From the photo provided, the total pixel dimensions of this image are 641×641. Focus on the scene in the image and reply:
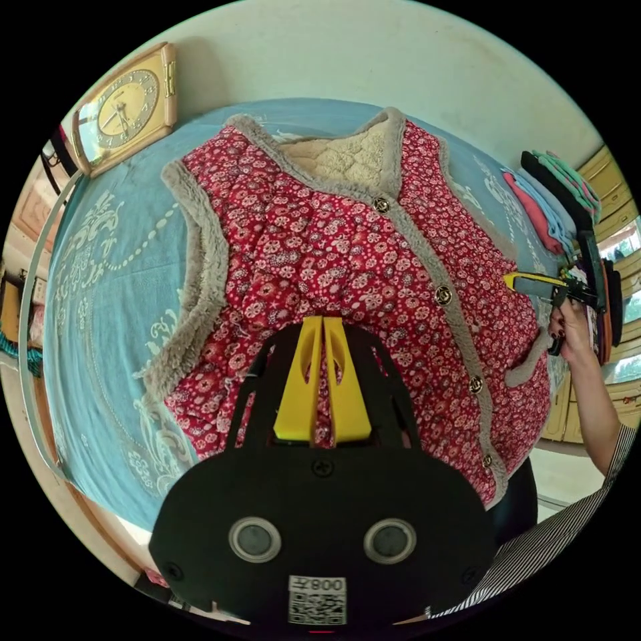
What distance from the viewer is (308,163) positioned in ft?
0.843

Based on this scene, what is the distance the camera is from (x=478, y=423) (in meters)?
0.182

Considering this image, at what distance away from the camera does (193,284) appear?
0.195m

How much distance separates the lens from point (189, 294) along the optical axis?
0.190 metres
